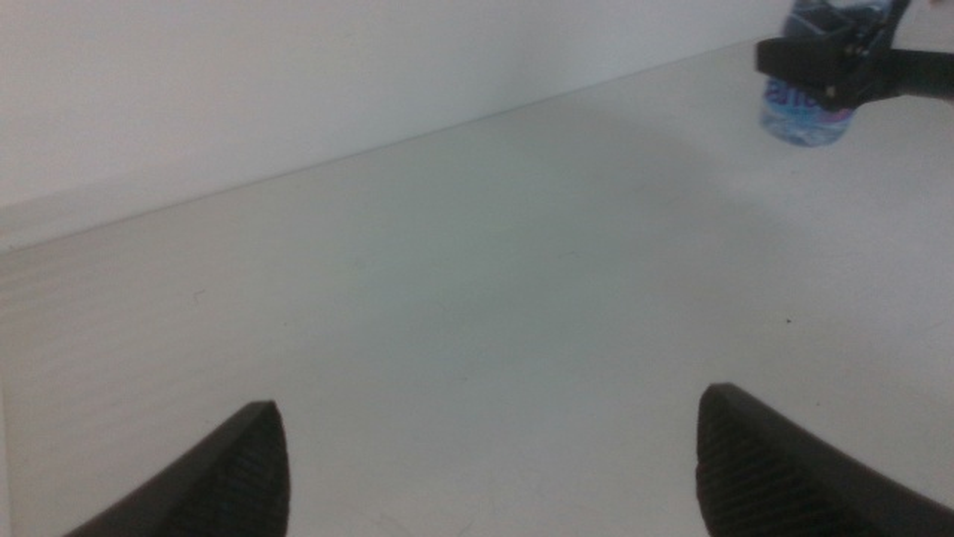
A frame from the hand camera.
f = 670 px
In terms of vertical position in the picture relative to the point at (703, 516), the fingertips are further up.
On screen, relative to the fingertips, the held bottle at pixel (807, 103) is higher.
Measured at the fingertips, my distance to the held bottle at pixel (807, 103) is 44.4 centimeters.
